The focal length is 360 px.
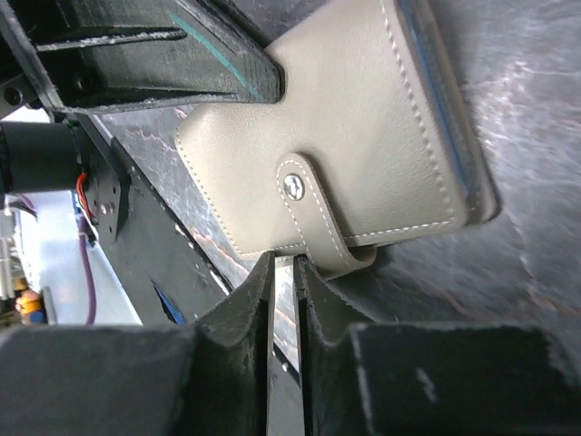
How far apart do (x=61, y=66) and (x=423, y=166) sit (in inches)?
4.94

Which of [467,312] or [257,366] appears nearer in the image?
[257,366]

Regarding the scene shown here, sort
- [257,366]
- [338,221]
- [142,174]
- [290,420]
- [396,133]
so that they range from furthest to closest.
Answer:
[142,174] > [290,420] > [338,221] > [396,133] > [257,366]

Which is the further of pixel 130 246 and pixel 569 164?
pixel 130 246

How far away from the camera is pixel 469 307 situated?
106mm

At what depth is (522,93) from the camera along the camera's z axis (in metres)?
0.089

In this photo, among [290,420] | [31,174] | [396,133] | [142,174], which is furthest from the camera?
[31,174]

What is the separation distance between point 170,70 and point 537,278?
0.131 meters

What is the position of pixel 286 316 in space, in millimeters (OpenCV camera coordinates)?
(-1, 46, 168)

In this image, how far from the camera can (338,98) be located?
107mm

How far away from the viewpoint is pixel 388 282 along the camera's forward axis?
0.125m

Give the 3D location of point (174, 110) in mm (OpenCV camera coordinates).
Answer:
(-70, -66, 216)

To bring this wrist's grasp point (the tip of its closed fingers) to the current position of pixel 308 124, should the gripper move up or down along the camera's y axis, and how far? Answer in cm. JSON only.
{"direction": "up", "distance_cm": 4.9}

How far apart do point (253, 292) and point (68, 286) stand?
497 mm

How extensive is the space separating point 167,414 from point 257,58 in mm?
109

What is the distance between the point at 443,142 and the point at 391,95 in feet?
0.060

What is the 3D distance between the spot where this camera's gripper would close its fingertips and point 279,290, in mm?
26

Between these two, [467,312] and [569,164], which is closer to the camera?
[569,164]

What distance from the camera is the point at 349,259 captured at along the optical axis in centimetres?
11.8

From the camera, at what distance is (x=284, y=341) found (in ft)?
0.565

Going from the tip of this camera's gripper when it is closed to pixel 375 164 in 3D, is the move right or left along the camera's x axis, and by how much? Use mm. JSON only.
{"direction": "right", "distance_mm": 27}

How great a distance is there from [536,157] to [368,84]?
0.047 m

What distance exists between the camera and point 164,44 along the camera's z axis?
12.0cm

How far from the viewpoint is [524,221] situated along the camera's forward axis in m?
0.093

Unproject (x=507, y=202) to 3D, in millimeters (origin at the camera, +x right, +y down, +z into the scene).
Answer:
(59, -5, 95)

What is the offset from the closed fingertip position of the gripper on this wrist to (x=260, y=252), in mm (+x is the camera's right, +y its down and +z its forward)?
(-10, -3, 5)

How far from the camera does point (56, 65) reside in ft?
0.399
